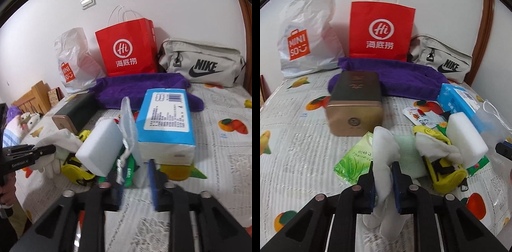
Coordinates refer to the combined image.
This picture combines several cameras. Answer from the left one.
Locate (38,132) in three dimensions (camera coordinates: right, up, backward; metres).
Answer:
(-0.345, -0.021, -0.377)

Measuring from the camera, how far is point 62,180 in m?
0.20

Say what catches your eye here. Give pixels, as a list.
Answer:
- clear pouch [129,124]

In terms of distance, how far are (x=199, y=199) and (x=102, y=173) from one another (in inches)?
4.86

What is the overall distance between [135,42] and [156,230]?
536 mm

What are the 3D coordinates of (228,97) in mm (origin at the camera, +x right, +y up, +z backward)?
(328, 99, -273)

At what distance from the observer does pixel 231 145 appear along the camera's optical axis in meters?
0.16

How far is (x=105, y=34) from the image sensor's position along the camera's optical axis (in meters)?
0.40

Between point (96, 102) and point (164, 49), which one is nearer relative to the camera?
point (96, 102)

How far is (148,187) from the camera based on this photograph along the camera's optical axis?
15.4 cm

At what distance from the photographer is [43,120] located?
1.487 ft

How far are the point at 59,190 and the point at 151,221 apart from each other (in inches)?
6.80

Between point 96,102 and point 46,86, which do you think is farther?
point 46,86

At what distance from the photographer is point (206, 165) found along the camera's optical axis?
0.15 m

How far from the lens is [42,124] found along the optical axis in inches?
16.52

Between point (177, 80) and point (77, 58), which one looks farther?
point (77, 58)

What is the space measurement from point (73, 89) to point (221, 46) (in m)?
0.71

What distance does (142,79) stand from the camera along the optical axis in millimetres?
454
